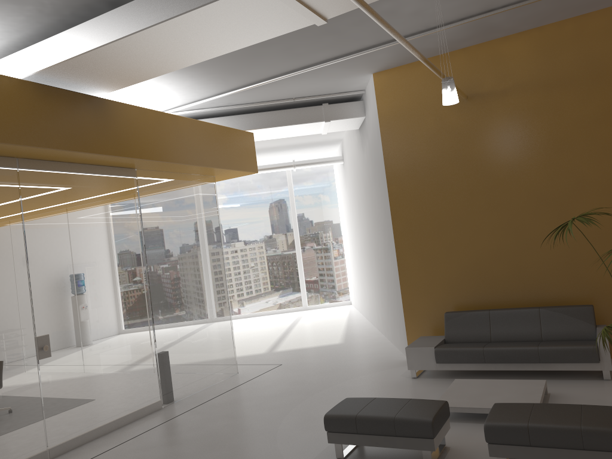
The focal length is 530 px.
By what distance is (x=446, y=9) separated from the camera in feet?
20.5

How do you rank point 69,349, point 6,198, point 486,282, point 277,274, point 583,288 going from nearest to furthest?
point 6,198, point 69,349, point 583,288, point 486,282, point 277,274

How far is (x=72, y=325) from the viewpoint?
614 centimetres

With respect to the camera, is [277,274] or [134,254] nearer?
[134,254]

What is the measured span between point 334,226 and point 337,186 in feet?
4.11

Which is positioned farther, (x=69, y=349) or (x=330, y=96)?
(x=330, y=96)

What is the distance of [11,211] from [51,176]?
2.21 feet

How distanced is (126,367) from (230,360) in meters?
2.15

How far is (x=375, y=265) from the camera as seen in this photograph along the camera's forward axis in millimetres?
10535

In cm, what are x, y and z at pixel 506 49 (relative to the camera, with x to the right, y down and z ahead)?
(279, -250, 738)

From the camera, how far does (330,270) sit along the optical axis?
53.4 ft

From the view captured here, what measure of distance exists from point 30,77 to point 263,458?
4.53m

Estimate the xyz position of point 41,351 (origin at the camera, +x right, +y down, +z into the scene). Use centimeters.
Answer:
(-287, 132, 576)

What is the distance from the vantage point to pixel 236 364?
8.71m

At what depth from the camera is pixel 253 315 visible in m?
16.1

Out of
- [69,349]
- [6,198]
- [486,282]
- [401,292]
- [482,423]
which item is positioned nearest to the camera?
[482,423]

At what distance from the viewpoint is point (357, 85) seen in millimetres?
8841

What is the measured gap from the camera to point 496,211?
751 centimetres

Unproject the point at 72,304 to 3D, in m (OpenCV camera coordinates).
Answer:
(-2.72, 0.87, 6.18)

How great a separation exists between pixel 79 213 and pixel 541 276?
608cm

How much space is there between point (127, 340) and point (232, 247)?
9.46 m

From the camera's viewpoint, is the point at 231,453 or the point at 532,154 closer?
the point at 231,453

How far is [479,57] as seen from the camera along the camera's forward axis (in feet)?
24.8
